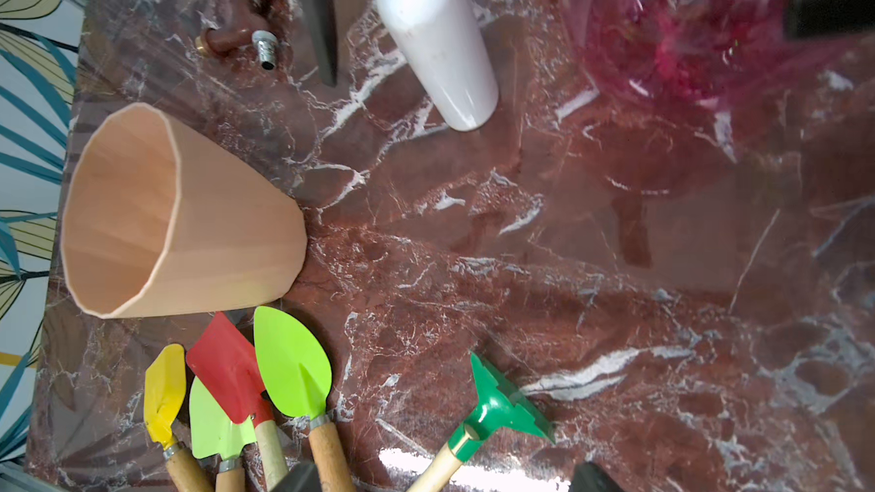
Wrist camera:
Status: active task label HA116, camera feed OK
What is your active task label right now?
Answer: My active task label is HA116.
Is the dark-green rake at <495, 410> beyond where the jaws end up after a 7 centimetres advance along their pointing direction? Reply YES or NO.
Answer: YES
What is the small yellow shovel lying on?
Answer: It is lying on a reddish-brown, marble-patterned surface with pale veins.
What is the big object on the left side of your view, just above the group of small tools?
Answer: It is a peach-coloured, tapered pot-like container with its open end facing left.
Tell me which way, left or right, the TCP should go for the dark-green rake at <495, 410>.
Answer: right
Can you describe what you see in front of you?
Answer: I see a shiny, reddish-brown marbled surface with a peach container on its side and several small colourful garden tools with wooden handles. A glossy white object and a see-through pink item are near the top. Along the left edge there is a white background with a leafy pattern.
